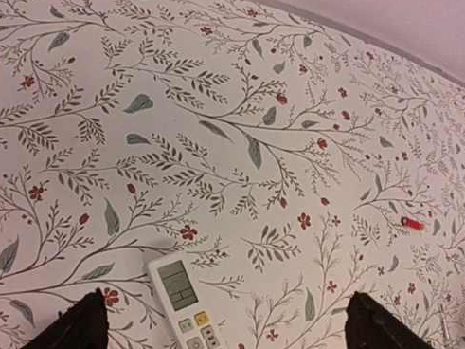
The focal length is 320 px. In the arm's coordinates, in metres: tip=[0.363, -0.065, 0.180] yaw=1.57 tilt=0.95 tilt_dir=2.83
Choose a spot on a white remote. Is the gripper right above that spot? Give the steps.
White remote: at (201, 340)
Spot straight below the gripper: (143, 297)
Gap right in the picture: about 0.043 m
Gap up in the picture: about -0.034 m
Picture right, in the arm's axes = (cos(yaw), sin(yaw)) = (cos(1.57), sin(1.57)) = (0.001, 1.000)
Picture up, in the arm's axes = (-sin(yaw), cos(yaw)) = (-1.000, 0.001)
Move = gap right * picture right + gap up * picture up = 0.043 * (0.001, 1.000) + (-0.034) * (-1.000, 0.001) = (0.034, 0.043) m
Target = tip + move = (0.363, -0.065) + (0.034, 0.043) = (0.397, -0.022) m
Length of the move = sqrt(0.034^2 + 0.043^2) = 0.055 m
Lined up (within 0.02 m)? 0.055 >= 0.02, so no
